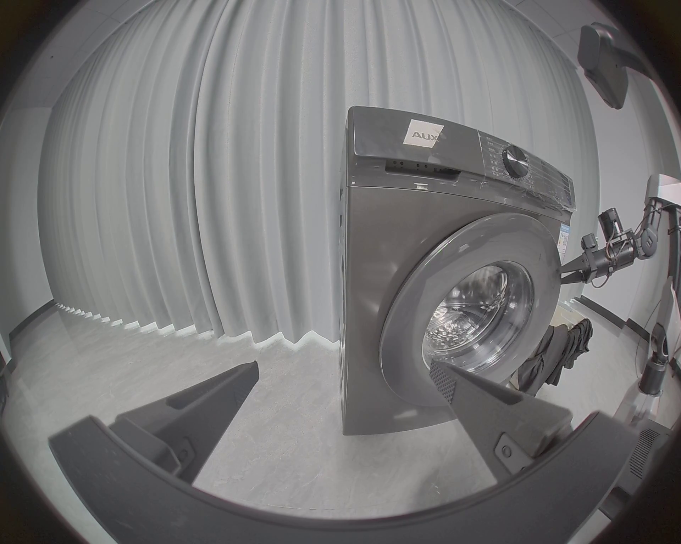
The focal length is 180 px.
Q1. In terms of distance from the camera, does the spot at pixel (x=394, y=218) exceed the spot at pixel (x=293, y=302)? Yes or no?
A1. no

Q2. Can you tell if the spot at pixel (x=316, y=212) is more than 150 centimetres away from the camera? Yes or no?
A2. no

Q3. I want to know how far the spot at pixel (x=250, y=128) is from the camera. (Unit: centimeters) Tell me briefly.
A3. About 61.7 centimetres from the camera.

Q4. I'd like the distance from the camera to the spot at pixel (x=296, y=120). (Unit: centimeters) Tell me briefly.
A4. About 63.0 centimetres.

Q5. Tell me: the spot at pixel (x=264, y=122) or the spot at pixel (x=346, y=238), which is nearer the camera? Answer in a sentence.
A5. The closer one is the spot at pixel (x=346, y=238).

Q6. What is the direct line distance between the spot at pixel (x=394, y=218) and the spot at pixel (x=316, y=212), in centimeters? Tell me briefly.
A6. Straight line: 54.8 centimetres.

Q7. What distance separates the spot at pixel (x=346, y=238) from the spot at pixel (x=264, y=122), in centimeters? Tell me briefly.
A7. About 72.9 centimetres apart.

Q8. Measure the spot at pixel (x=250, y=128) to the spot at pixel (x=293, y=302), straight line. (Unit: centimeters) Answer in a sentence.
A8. I get 82.3 centimetres.

